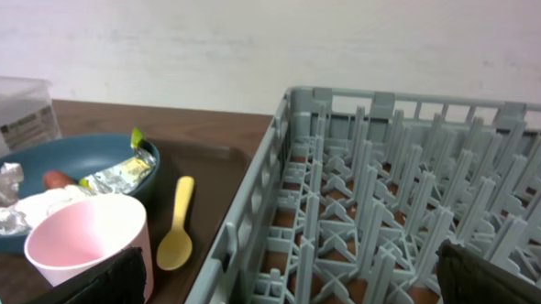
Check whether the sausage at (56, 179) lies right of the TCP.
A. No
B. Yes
A
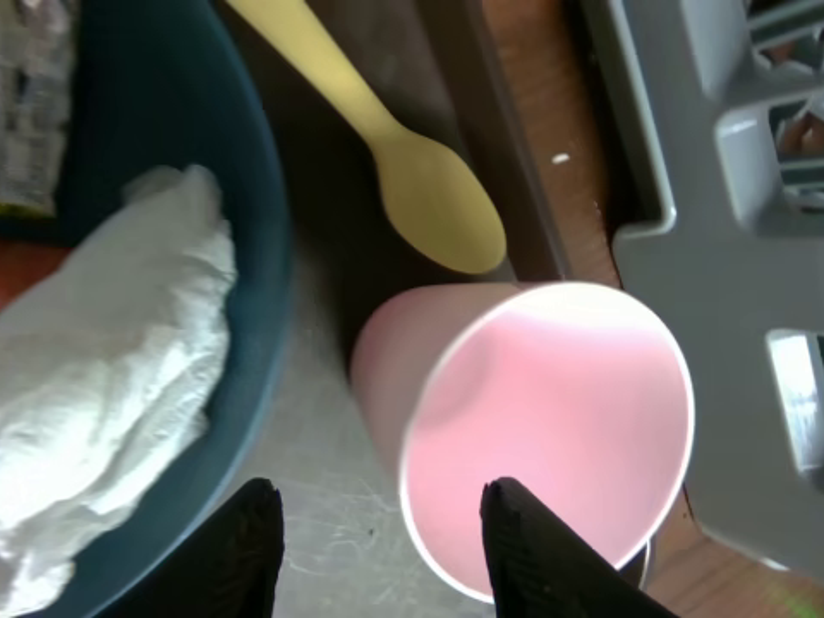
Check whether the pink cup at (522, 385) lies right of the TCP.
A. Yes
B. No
A
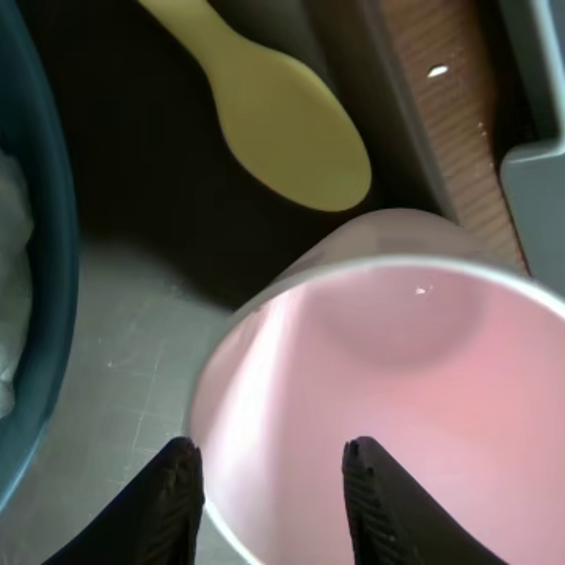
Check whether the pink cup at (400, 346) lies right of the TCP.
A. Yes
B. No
A
